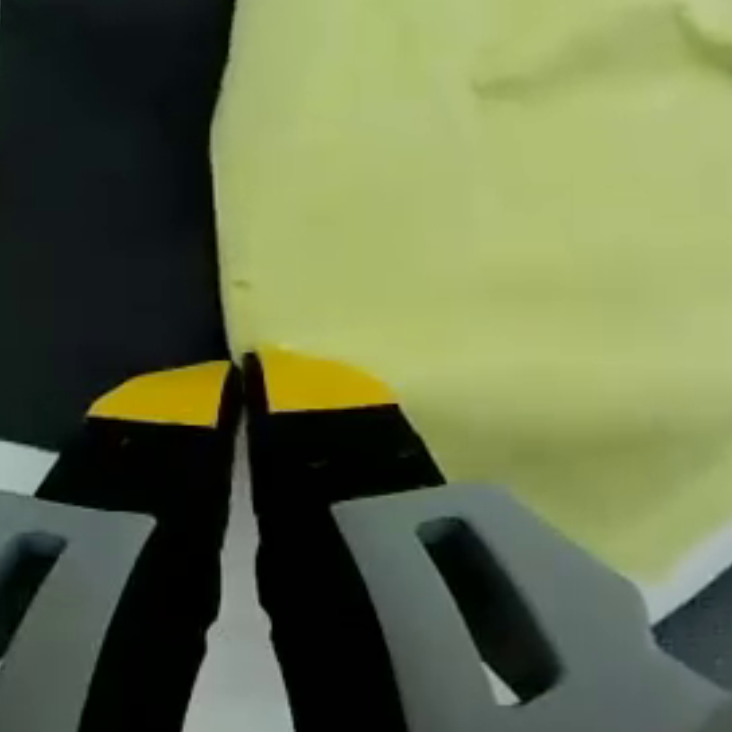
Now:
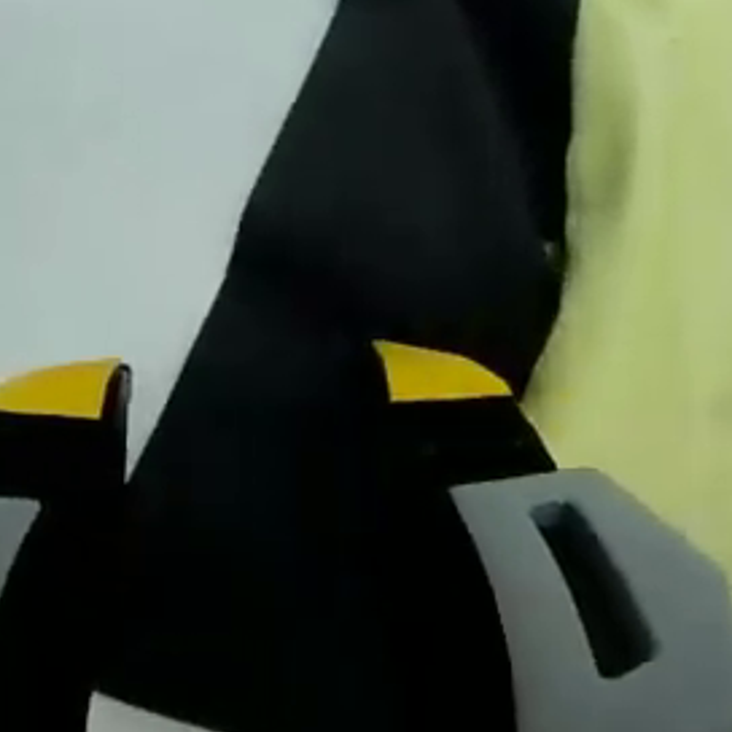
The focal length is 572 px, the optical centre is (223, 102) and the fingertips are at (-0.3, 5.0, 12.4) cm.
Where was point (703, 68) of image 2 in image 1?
out of view
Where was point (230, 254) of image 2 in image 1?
out of view
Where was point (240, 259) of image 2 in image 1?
[0, 28]
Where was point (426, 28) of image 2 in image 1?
out of view
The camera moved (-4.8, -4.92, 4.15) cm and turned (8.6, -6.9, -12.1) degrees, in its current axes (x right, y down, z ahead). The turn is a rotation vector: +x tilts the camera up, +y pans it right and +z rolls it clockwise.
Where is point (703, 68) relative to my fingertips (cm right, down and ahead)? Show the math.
Match in image 1: out of view, so can't triangulate
Depth by eye ≈ 14.5 cm
Right of the camera ≈ 16.6 cm
Down from the camera ≈ -1.2 cm
From the fingertips = (right, down, depth) - fingertips = (16.6, -1.2, 14.5) - (-0.3, 5.0, 12.4) = (16.9, -6.2, 2.1) cm
Would closing now pinch that exact spot? no
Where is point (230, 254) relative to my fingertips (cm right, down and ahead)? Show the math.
Match in image 1: out of view, so can't triangulate
Depth by eye ≈ 14.0 cm
Right of the camera = (x - centre x) × depth / focal length = (230 - 223) × 14.0 / 572 = 0.2 cm
Down from the camera = (y - centre y) × depth / focal length = (254 - 102) × 14.0 / 572 = 3.7 cm
From the fingertips = (right, down, depth) - fingertips = (0.2, 3.7, 14.0) - (-0.3, 5.0, 12.4) = (0.5, -1.3, 1.6) cm
Would closing now pinch that exact spot? no
